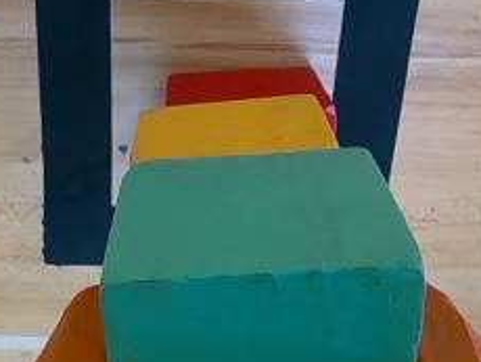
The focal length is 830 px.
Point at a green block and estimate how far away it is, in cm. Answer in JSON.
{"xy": [262, 277], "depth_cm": 10.6}
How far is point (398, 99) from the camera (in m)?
0.232
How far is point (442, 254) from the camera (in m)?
0.255
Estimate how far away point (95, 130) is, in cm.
23.5
